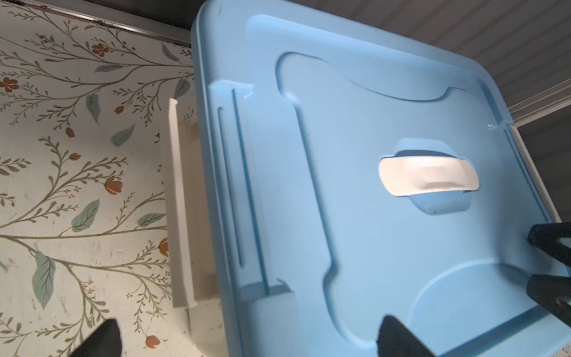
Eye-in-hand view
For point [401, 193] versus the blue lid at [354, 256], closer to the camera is the blue lid at [354, 256].
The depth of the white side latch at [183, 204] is 5.7 inches.
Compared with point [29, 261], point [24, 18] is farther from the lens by 1.9 inches.
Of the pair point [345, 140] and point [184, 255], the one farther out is point [345, 140].
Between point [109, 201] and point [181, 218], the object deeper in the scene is point [109, 201].
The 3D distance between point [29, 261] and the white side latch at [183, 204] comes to 7.0 inches.
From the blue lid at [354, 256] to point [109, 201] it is 8.8 inches.
